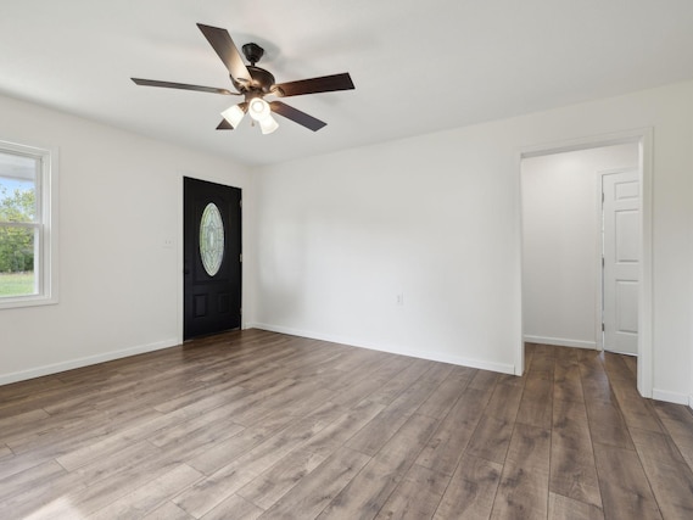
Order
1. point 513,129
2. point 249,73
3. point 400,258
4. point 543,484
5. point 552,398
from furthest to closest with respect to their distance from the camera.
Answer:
point 400,258 → point 513,129 → point 552,398 → point 249,73 → point 543,484

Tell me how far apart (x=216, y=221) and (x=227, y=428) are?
3.23 m

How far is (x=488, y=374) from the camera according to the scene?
322cm

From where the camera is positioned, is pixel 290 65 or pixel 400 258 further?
pixel 400 258

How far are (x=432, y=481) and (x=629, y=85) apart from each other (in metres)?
3.26

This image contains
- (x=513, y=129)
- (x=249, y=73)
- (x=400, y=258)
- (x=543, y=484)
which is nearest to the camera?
(x=543, y=484)

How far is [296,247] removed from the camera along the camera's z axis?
15.7 ft

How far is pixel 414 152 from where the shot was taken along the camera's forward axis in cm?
376

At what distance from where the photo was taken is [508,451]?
196 cm

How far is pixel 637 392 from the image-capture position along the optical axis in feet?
8.95

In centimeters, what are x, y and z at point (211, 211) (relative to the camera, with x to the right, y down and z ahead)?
(-192, -69, 469)

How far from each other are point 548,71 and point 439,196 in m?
1.48

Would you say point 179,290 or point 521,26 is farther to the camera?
point 179,290

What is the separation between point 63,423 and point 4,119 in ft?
8.78

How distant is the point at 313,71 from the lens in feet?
8.03

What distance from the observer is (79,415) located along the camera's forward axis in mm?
2414

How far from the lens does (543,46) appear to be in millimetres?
2123

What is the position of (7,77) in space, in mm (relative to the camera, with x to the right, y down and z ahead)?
(-2631, -1420, 2580)

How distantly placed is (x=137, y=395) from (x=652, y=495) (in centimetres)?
347

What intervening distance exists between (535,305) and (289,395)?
3.45m

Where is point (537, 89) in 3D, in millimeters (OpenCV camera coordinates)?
(1574, -1402, 2668)

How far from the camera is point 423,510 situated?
1.51 meters
